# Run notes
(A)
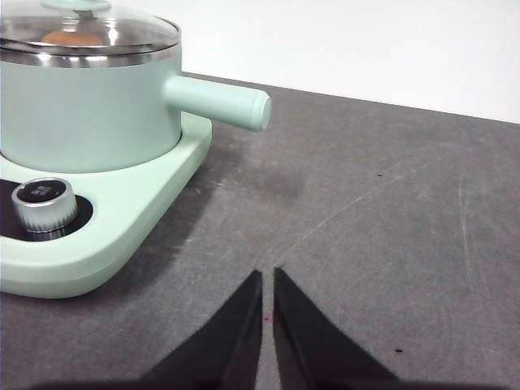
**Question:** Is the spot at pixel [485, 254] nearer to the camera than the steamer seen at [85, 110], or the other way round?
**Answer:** the steamer seen at [85, 110]

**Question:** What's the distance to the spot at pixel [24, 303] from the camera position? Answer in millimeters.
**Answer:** 243mm

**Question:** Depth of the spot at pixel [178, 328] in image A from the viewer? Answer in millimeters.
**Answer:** 241mm

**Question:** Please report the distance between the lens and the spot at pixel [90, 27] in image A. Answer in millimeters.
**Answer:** 265mm

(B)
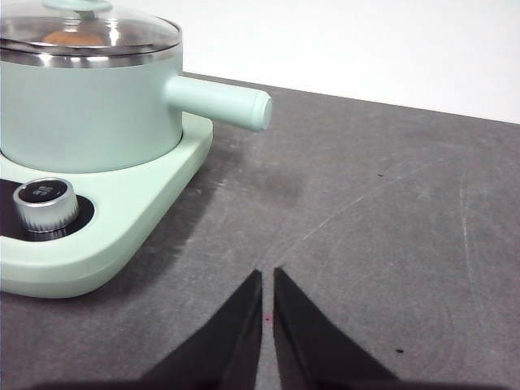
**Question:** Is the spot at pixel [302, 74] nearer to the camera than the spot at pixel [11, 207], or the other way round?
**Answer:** the spot at pixel [11, 207]

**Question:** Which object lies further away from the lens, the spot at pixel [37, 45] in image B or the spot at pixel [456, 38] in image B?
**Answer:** the spot at pixel [456, 38] in image B

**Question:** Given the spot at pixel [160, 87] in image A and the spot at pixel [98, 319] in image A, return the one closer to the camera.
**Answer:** the spot at pixel [98, 319] in image A

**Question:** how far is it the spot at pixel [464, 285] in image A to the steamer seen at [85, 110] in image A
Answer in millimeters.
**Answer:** 322mm

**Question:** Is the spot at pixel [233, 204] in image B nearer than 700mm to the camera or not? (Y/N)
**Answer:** Y

